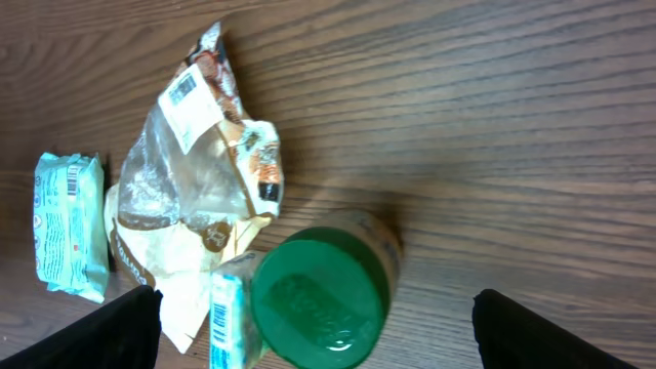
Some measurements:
**Question:** Is the green-lidded jar located at (324,280) on the gripper's line, within 10 millimetres? True or false?
**Answer:** false

**Question:** From the wrist camera view, is the teal packet located at (69,227) on the gripper's left side? True or false?
**Answer:** true

